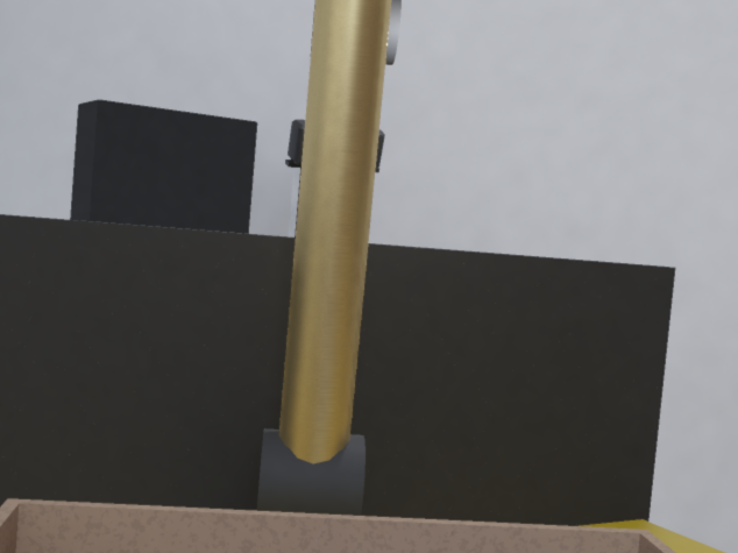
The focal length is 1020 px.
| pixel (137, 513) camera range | 45.8 cm |
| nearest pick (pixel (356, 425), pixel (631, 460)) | pixel (356, 425) |
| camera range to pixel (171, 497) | 100.8 cm |
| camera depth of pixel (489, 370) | 119.0 cm |
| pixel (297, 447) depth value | 93.7 cm |
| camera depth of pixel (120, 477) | 98.0 cm |
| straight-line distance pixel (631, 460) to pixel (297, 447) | 56.5 cm |
